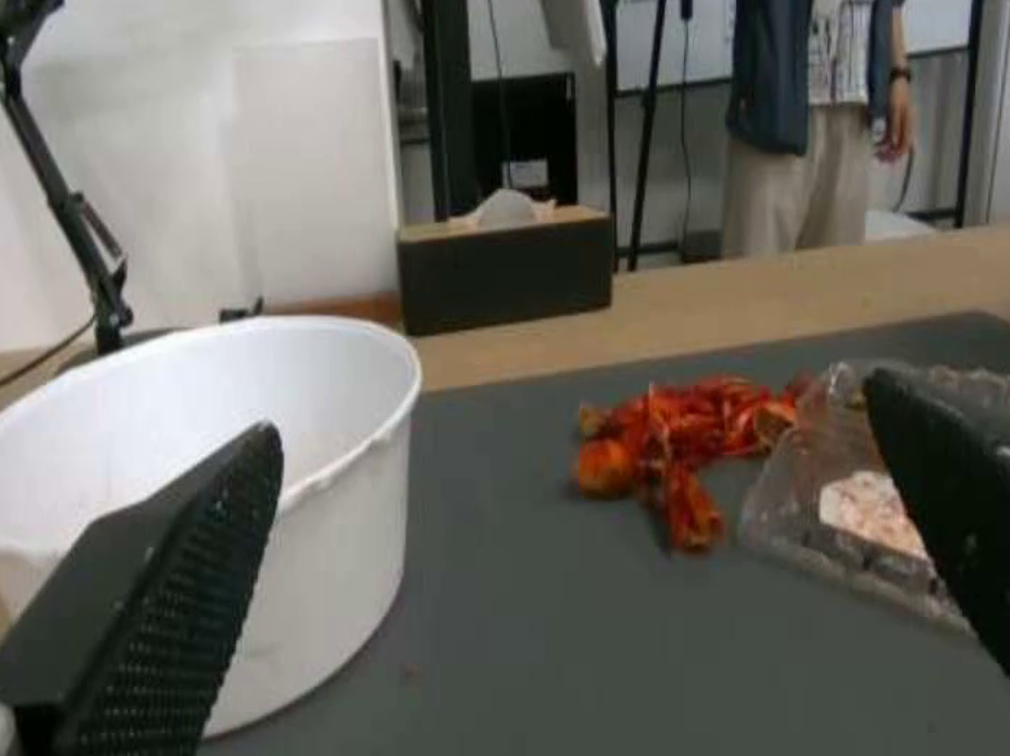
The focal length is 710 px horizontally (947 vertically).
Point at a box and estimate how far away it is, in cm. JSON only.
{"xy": [464, 280], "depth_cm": 74.1}
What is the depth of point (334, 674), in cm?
34.9
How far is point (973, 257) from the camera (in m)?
0.838
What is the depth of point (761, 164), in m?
1.640
